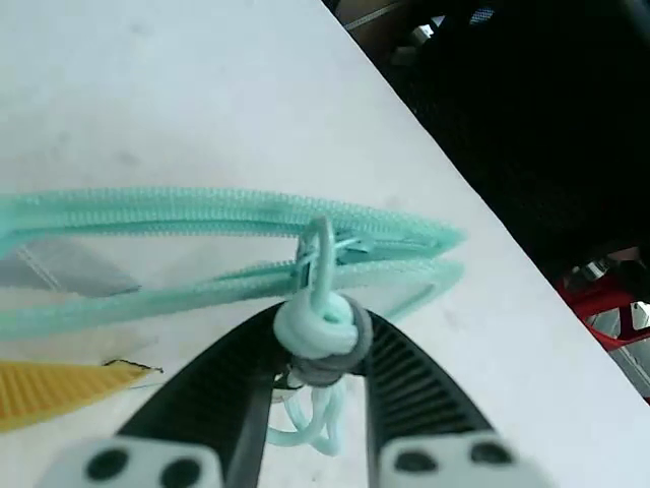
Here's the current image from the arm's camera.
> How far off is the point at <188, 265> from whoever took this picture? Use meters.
0.312 m
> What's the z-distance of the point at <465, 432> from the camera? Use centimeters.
8.8 cm
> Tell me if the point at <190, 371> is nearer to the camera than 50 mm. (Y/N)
N
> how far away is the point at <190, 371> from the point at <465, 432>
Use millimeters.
60 mm
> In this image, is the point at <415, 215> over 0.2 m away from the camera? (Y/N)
Y
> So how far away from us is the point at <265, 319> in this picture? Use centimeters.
12.9 cm
